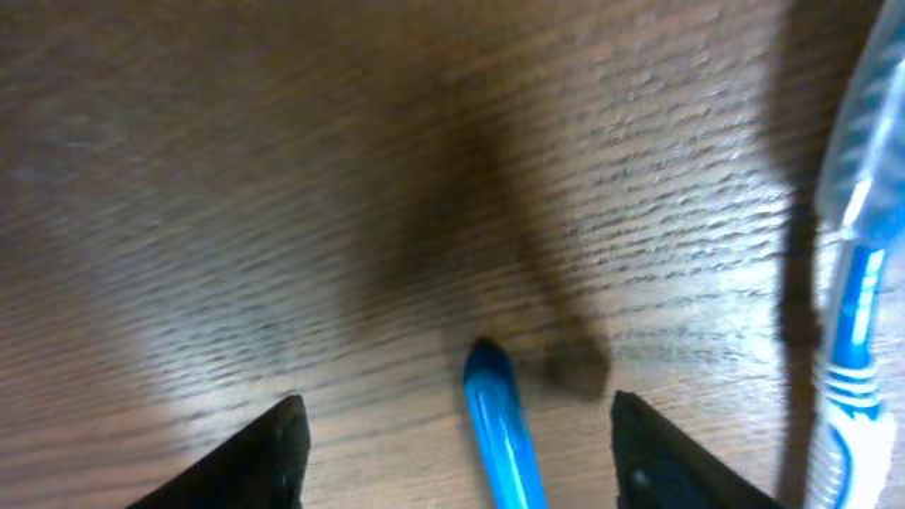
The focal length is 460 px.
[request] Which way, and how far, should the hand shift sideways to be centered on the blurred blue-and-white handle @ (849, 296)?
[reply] 0.069 metres right to line up with the blurred blue-and-white handle @ (849, 296).
